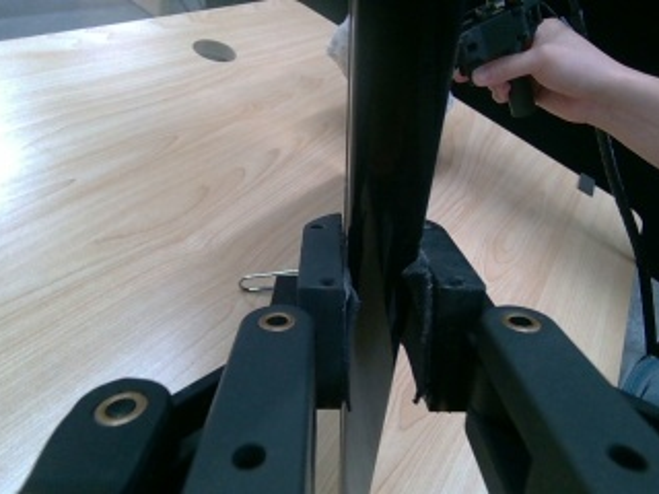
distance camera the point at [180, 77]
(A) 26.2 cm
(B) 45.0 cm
(B)
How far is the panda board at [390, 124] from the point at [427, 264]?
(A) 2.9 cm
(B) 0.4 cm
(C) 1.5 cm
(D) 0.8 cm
(A)
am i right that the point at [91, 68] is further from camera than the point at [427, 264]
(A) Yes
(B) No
(A)
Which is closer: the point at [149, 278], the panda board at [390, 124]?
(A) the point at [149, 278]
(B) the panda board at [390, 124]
(B)
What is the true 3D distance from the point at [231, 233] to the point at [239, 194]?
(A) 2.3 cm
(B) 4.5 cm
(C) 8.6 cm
(B)
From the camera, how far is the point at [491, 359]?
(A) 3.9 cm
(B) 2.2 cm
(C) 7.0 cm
(C)
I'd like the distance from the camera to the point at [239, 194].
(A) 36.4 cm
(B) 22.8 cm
(A)
